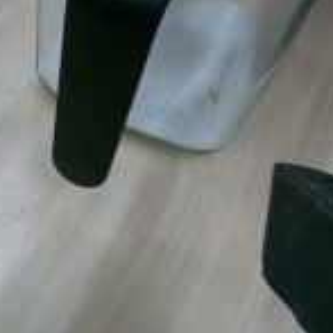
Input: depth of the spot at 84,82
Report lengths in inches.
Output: Roughly 4.2 inches from the viewpoint.
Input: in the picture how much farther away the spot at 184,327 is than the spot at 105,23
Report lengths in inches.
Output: I'd say 1.5 inches.
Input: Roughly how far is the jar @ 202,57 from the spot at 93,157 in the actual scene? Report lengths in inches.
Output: Approximately 1.6 inches.
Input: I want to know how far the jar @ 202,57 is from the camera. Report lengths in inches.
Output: Somewhere near 5.3 inches.
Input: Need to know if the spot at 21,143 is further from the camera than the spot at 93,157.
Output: yes
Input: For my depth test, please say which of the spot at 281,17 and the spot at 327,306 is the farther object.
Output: the spot at 281,17
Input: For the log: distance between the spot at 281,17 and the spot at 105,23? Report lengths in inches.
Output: Just about 2.0 inches.
